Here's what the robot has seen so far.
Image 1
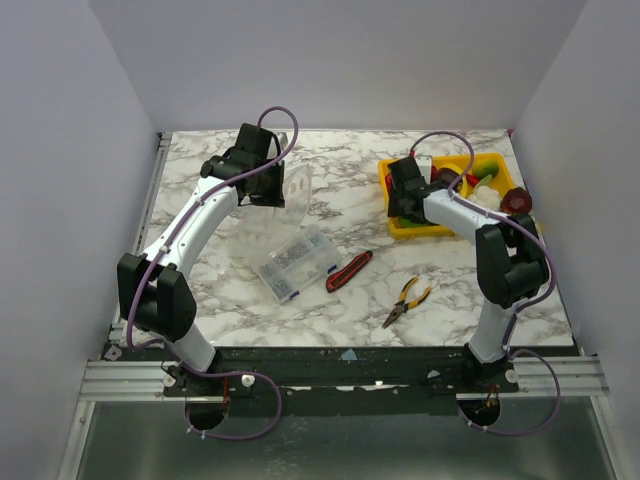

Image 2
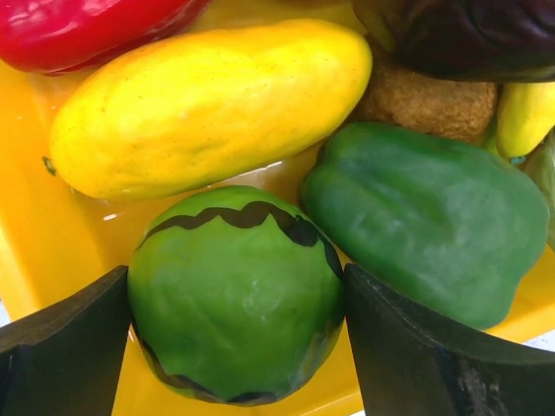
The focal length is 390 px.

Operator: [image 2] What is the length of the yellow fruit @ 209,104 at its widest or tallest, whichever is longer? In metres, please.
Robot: 0.116 m.
